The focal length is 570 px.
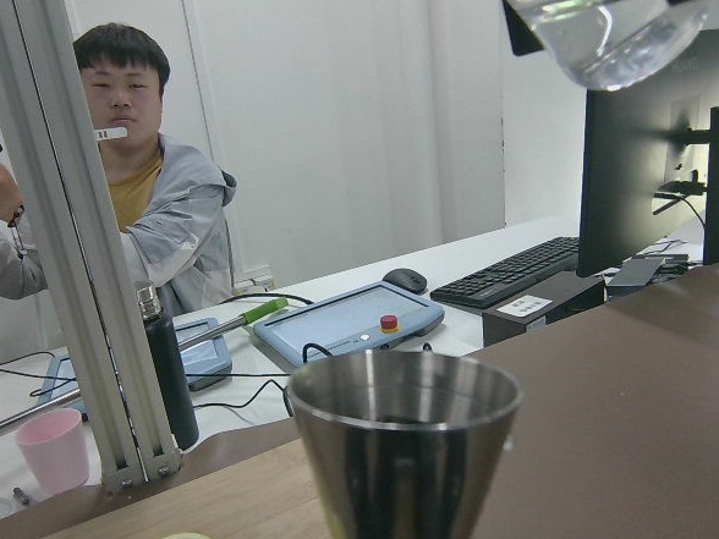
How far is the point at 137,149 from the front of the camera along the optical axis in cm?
119.9

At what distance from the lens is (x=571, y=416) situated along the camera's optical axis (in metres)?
0.555

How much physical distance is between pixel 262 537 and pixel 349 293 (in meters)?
0.731

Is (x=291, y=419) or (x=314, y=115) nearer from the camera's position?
(x=291, y=419)

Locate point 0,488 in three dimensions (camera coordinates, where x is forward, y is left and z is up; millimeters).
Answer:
(708, 458, -279)

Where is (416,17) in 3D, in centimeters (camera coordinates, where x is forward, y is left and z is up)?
(235.0, -23.2, 103.0)

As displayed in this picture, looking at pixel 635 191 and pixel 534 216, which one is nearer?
pixel 635 191

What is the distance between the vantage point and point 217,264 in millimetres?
1278

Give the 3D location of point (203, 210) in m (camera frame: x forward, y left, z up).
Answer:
(1.225, 0.336, 0.127)

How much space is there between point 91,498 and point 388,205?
7.999 ft

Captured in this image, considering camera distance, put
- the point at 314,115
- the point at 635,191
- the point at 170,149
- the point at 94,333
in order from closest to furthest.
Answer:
the point at 94,333, the point at 635,191, the point at 170,149, the point at 314,115

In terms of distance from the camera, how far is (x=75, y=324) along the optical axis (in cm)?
46.2

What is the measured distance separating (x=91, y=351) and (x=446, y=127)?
217.1cm

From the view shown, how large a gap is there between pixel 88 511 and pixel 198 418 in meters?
0.331

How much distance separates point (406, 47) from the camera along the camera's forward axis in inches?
93.88

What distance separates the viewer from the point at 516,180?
90.07 inches

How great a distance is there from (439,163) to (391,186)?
30.3cm

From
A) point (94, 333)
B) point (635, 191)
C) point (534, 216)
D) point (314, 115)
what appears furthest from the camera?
point (314, 115)

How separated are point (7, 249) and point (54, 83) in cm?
94.6

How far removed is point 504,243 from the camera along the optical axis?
1.435 m

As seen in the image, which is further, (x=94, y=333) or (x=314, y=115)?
(x=314, y=115)

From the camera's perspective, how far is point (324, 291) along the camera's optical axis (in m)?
1.242

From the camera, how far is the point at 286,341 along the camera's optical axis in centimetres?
96.9
